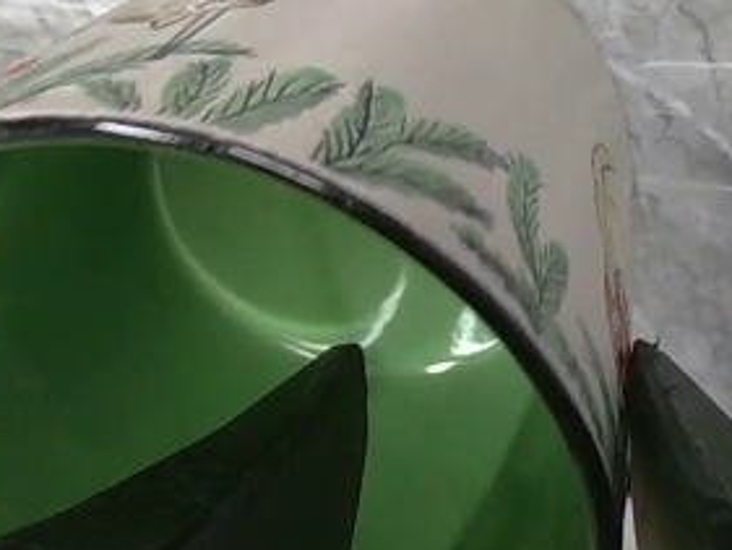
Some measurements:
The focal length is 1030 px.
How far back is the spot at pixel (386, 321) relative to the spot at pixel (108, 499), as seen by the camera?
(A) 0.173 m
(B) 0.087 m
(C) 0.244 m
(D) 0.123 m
D
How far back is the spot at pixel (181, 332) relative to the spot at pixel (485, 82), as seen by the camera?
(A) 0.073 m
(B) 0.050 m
A
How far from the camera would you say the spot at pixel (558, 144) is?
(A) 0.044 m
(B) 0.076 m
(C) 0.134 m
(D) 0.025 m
C
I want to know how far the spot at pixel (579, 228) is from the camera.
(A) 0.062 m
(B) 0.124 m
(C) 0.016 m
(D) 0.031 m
B
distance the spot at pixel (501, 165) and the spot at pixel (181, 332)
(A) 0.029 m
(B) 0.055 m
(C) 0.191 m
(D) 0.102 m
D
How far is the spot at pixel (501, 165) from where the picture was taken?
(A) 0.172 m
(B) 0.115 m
B
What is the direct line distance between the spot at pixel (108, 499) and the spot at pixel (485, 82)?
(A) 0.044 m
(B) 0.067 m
B
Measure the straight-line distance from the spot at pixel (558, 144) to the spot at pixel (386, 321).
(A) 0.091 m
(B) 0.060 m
A
